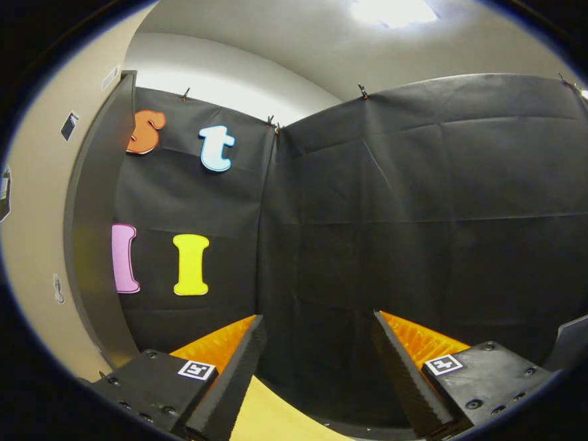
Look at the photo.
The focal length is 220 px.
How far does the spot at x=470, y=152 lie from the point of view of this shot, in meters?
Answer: 0.442
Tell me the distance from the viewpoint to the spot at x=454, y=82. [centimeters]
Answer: 44.9
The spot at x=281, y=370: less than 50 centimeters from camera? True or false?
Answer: False.
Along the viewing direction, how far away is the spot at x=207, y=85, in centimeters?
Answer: 86.4
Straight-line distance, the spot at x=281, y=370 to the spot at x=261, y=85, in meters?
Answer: 1.878
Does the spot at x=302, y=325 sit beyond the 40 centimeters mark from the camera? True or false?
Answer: True.
